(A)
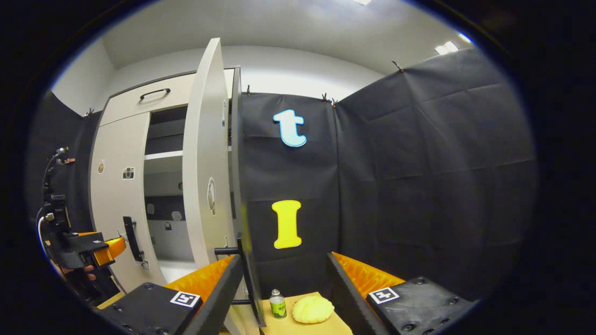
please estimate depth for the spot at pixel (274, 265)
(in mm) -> 855 mm
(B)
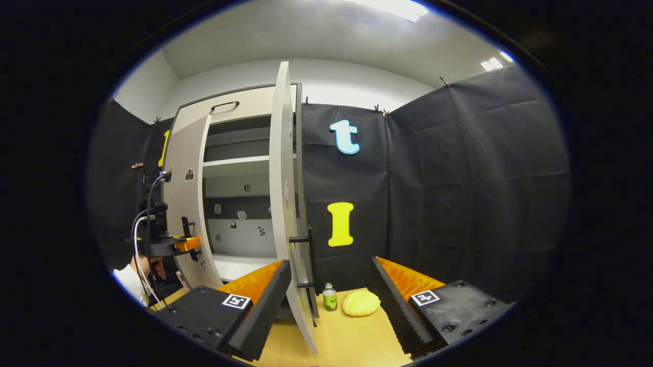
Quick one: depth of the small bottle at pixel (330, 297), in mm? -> 621 mm
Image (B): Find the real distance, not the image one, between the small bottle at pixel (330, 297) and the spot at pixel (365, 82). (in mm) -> 1834 mm
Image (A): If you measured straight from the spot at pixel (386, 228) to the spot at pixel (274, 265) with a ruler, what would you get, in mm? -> 677 mm
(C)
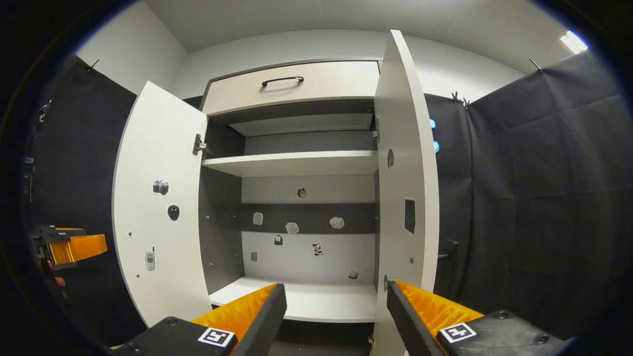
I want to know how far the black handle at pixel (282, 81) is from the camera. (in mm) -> 520 mm
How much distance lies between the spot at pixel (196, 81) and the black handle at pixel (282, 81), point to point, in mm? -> 1179 mm
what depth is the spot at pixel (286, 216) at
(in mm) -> 761 mm
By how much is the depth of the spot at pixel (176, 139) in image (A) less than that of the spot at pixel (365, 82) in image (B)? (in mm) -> 587 mm
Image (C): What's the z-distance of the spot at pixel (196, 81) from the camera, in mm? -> 1214 mm
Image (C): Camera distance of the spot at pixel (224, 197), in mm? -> 662 mm
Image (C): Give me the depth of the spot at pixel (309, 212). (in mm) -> 756 mm
